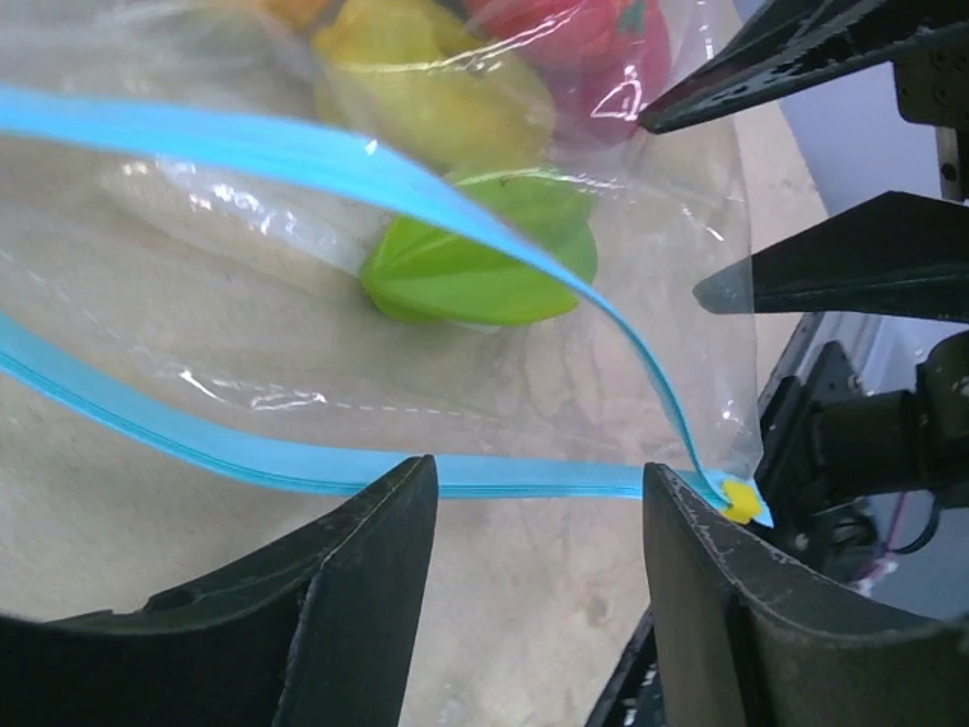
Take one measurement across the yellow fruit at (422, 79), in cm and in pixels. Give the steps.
Actual size ≈ 7.9 cm
Endpoints: (315, 33), (550, 136)
Apparent size = √((550 − 315)² + (136 − 33)²) = 257 px
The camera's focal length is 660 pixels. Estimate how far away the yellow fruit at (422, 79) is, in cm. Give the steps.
Distance from the camera = focal length × actual size / apparent size = 660 × 7.9 / 257 = 20.3 cm
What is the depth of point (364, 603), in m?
0.097
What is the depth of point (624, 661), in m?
0.275
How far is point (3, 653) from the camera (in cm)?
3.9
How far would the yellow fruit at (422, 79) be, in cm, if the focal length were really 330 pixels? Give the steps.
Distance from the camera = focal length × actual size / apparent size = 330 × 7.9 / 257 = 10.1 cm
